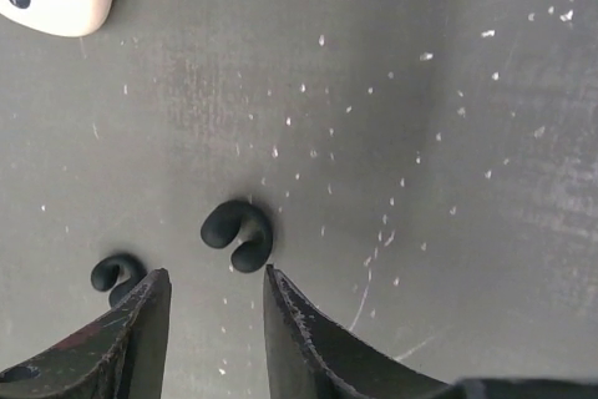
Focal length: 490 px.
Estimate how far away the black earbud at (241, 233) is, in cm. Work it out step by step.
Actual span ~ 2.6 cm
Edge pixels: (214, 210), (268, 257)
Span in pixels = sqrt((268 - 214)**2 + (257 - 210)**2) = 72 px
Distance from the camera = focal length * actual span / span in pixels = 490 * 2.6 / 72 = 17.7 cm
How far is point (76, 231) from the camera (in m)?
0.225
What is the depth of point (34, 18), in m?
0.168
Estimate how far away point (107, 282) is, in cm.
21.4
